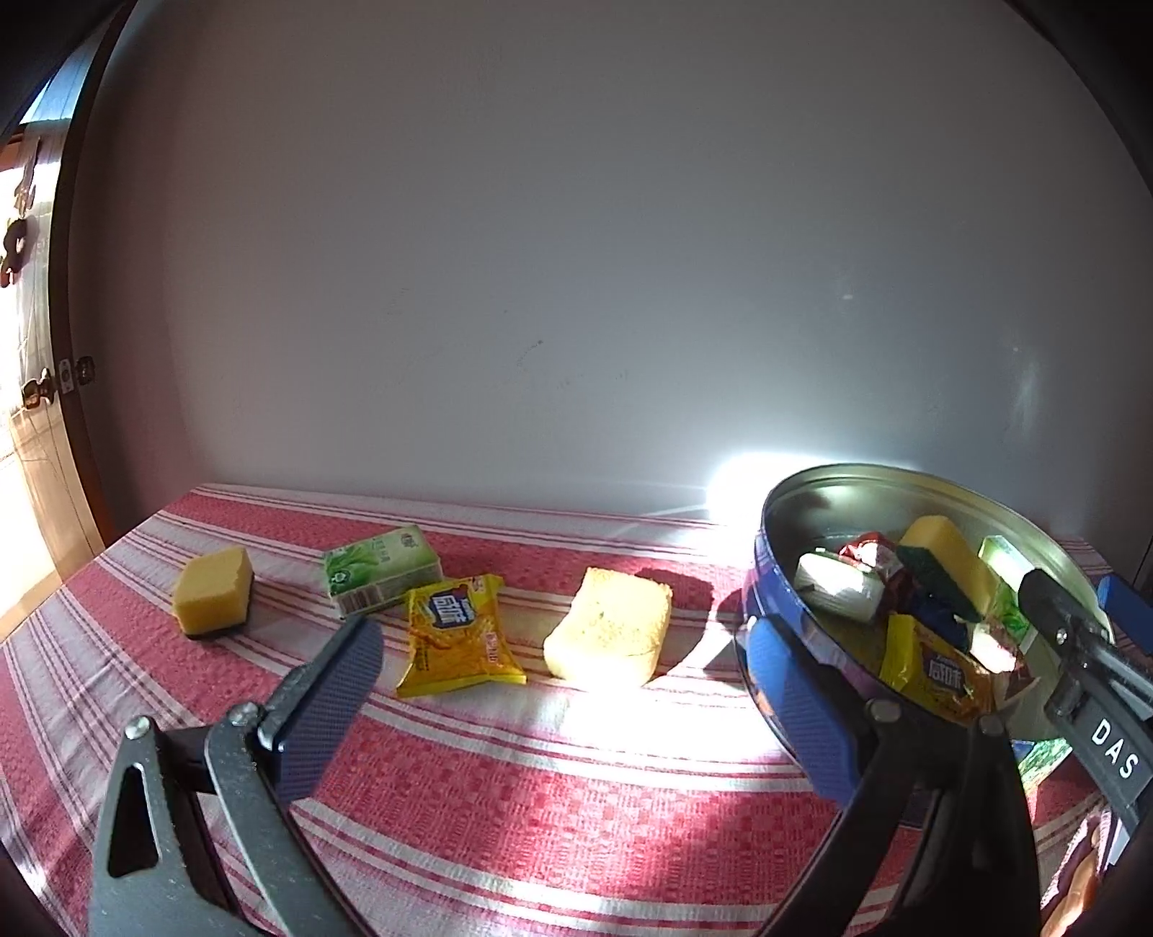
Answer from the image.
Query: If the small yellow sponge at x=210, y=597 and the pale sponge at x=610, y=636 were accidentally swapped, on which side of the pale sponge at x=610, y=636 would the small yellow sponge at x=210, y=597 then be, left or right?
A: left
B: right
Result: B
Query: In a swap of the small yellow sponge at x=210, y=597 and the pale sponge at x=610, y=636, is the small yellow sponge at x=210, y=597's trip across the image toward the right or left?
A: right
B: left
Result: A
